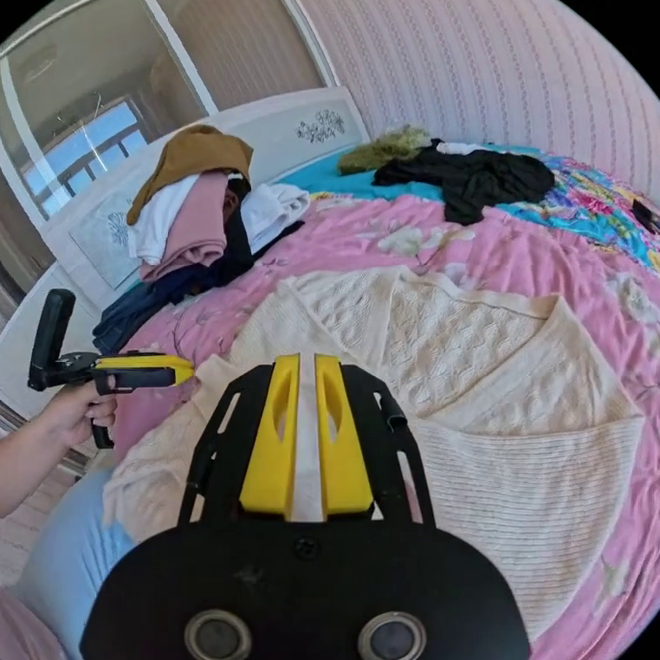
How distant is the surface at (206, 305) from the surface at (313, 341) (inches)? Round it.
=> About 11 in, straight-line.
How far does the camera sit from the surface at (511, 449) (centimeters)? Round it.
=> Maybe 16 cm.
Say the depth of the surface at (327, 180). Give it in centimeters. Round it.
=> 80 cm from the camera.
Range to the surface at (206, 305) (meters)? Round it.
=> 0.43 m.
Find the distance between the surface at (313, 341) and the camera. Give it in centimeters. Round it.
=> Around 29 cm.
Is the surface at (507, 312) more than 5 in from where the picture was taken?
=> yes
